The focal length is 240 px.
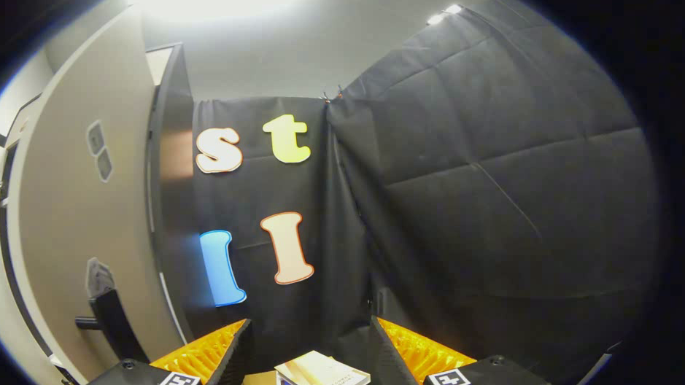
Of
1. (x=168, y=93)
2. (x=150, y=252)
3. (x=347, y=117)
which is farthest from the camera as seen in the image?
(x=347, y=117)

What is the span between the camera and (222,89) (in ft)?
3.35

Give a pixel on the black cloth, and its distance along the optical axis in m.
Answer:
(498,176), 0.494 m

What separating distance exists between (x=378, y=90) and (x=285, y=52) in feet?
2.52

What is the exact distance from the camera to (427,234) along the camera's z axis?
694 millimetres

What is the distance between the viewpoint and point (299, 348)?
29.80 inches

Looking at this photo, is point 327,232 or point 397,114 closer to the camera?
point 397,114

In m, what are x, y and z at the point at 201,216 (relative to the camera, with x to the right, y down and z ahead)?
(-0.498, 0.083, 0.717)

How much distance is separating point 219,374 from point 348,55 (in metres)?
1.56

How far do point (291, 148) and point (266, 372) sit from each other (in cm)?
110.5

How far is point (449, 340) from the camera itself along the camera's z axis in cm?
59.3

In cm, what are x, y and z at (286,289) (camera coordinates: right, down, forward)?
(-21.3, 42.5, 81.6)

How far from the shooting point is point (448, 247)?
2.059ft

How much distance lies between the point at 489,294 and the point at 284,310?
2.418ft

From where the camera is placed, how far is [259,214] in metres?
0.86

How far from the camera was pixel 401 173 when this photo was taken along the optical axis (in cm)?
77.3

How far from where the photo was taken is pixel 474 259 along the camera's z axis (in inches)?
21.65

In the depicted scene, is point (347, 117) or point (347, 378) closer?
point (347, 378)
